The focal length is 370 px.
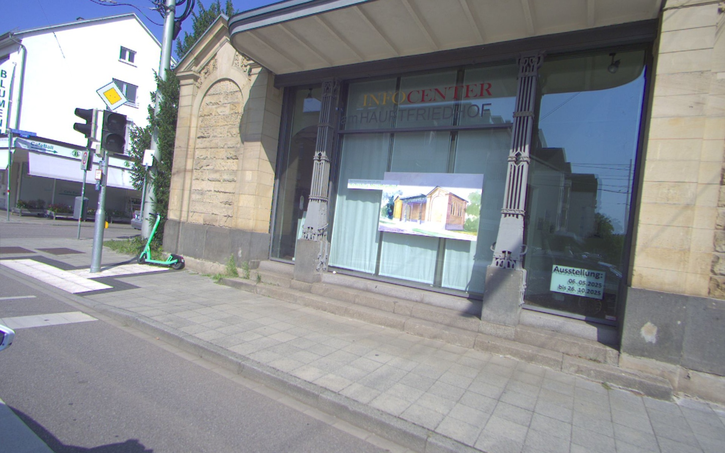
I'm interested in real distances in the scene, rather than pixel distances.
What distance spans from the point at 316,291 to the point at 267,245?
1812mm

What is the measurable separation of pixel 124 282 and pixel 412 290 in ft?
17.3

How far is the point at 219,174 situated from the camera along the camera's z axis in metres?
8.09

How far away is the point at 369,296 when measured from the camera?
601 centimetres

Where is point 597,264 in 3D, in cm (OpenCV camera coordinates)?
(535, 60, 853)

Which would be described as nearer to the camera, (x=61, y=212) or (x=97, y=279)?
(x=97, y=279)

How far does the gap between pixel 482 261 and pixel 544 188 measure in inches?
93.2

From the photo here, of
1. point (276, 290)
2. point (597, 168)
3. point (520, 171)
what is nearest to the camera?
point (520, 171)

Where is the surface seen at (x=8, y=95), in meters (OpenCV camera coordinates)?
(-21.21, -8.13, 22.24)

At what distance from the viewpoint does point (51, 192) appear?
754 inches

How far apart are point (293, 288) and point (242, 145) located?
3137 mm

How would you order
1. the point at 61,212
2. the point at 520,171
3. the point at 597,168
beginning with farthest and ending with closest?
the point at 61,212, the point at 597,168, the point at 520,171

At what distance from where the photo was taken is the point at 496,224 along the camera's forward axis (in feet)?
19.0

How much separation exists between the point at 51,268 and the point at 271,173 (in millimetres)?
4790

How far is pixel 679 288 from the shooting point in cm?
407

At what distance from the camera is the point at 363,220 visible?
7.03 m

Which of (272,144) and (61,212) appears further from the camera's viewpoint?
(61,212)

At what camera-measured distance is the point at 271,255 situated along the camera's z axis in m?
7.84

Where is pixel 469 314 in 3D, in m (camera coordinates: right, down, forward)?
(1.54, 1.09, 5.42)

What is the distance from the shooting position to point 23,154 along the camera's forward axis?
19.6 metres

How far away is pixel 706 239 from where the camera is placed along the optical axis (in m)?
4.01

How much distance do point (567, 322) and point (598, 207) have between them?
4.97 meters

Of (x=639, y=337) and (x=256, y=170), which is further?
(x=256, y=170)
